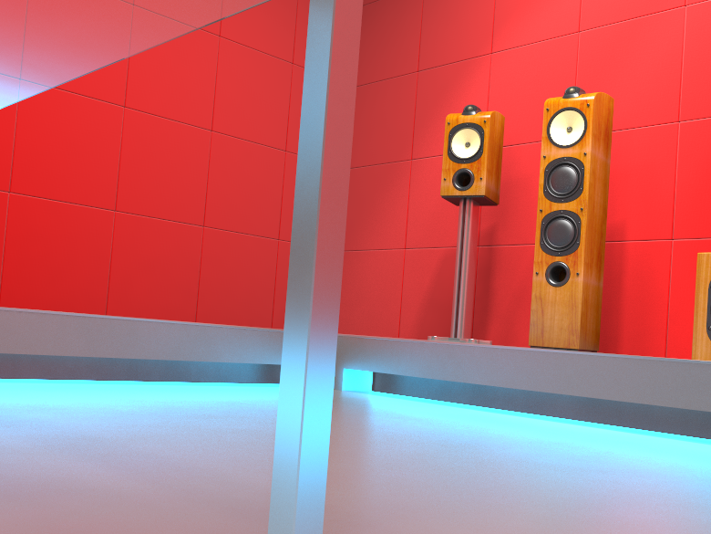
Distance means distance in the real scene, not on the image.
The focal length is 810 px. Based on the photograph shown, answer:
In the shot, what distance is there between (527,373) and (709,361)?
2.13ft

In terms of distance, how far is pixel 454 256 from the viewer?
4.25m

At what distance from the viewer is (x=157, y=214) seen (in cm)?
397

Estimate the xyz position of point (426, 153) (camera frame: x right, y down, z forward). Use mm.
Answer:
(386, -618, 4468)

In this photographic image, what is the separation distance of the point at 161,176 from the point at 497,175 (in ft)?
5.34

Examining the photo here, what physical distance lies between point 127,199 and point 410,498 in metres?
2.95

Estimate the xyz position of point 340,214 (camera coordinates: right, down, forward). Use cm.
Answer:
(-1, -3, 51)

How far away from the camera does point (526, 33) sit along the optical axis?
4.09m

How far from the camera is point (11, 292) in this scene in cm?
346

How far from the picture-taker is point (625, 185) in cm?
361

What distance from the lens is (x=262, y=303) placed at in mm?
4427

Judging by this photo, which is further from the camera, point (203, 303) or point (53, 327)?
point (203, 303)

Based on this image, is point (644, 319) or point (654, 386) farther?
point (644, 319)

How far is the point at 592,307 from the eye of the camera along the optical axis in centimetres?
320

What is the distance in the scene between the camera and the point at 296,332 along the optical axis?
50cm

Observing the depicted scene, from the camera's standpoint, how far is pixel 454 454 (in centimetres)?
180

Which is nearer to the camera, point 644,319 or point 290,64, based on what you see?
point 644,319

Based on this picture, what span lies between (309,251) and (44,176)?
133 inches

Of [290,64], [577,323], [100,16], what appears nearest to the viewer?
[100,16]

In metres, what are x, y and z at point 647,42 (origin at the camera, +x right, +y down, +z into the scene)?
(1.28, -0.98, 3.62)

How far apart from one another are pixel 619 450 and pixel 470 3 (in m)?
2.93

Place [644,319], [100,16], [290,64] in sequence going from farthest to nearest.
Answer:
[290,64] > [644,319] > [100,16]

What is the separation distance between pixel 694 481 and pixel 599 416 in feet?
4.18
